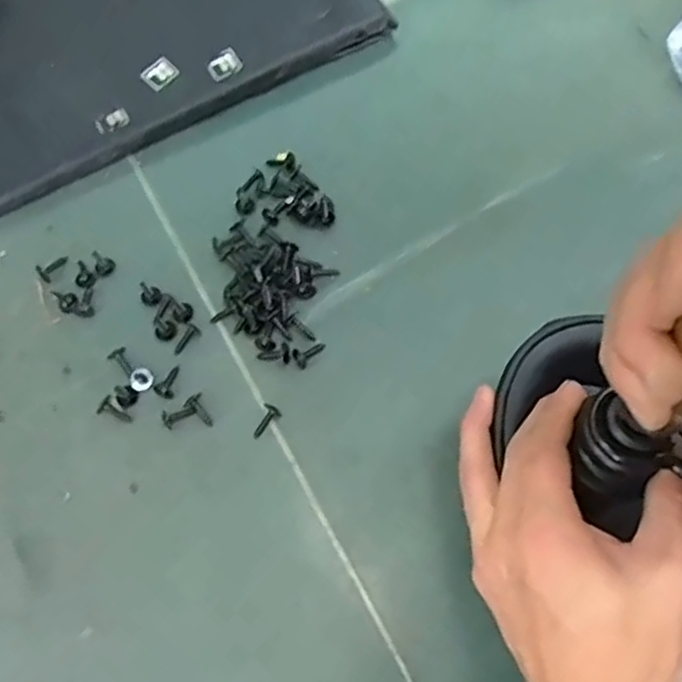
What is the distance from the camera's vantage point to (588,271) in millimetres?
453

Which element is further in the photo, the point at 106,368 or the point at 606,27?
the point at 606,27

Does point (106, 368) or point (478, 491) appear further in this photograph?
point (106, 368)

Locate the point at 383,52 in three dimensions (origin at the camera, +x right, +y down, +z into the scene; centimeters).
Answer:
(3.1, -21.4, 51.2)

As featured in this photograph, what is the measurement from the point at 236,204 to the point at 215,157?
0.043 metres

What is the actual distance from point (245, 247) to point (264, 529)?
17.8 cm

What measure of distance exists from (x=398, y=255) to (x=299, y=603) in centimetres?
22.5

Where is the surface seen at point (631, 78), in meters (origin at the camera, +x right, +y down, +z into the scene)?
(0.208, -0.188, 0.493)

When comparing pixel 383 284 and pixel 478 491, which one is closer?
pixel 478 491

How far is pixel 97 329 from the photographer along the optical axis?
437mm

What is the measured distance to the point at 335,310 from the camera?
43.5 centimetres

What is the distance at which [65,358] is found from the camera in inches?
16.98

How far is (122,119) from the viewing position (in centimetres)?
47.7

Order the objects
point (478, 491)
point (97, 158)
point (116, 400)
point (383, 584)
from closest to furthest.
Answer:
point (478, 491) → point (383, 584) → point (116, 400) → point (97, 158)

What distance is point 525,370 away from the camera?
349mm

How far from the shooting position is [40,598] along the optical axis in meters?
0.386

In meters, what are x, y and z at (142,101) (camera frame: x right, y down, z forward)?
(-0.139, -0.167, 0.481)

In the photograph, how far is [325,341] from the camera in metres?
0.428

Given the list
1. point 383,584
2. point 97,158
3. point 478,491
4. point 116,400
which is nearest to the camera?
point 478,491

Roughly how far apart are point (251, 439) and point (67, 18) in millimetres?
331

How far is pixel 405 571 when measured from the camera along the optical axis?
0.382m

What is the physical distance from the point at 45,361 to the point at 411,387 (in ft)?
0.749

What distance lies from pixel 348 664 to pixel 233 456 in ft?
0.426
